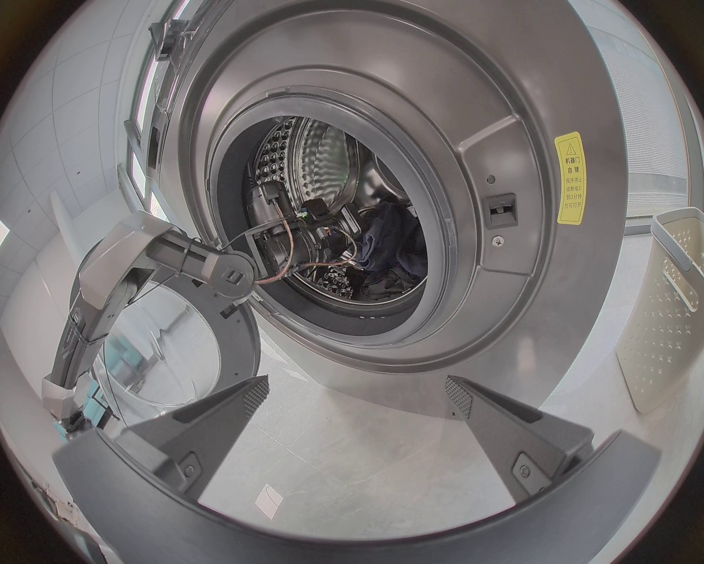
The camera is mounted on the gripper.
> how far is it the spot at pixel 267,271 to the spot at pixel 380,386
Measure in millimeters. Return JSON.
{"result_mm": 313}
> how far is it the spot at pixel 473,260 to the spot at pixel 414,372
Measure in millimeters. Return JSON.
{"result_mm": 199}
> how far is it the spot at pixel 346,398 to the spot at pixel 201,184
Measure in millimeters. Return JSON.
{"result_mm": 620}
